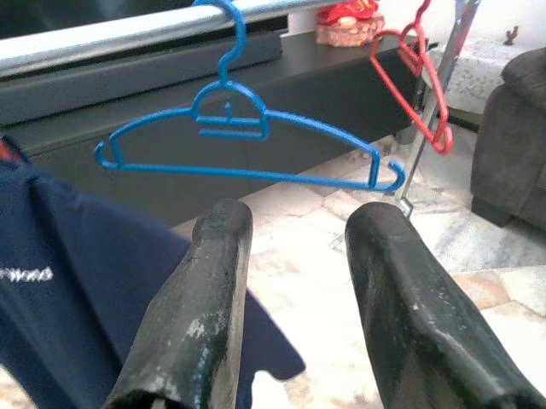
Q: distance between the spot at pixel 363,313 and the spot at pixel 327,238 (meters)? Somewhere around 1.092 m.
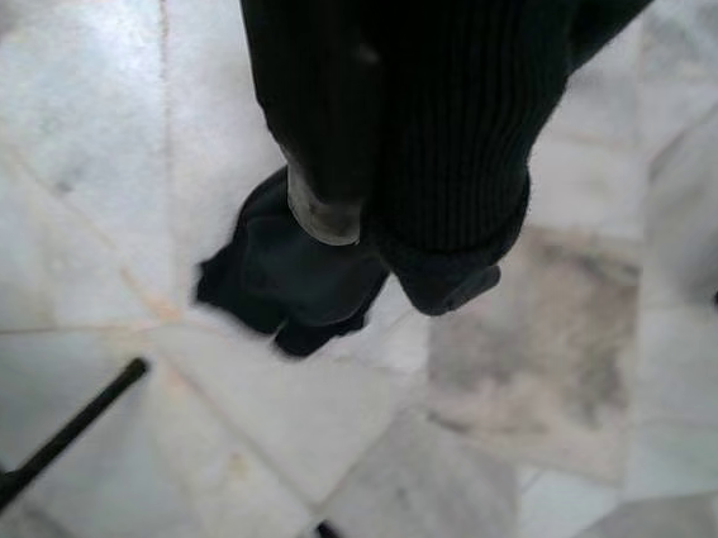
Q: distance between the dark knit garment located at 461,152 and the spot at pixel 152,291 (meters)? Somewhere around 0.590 m.
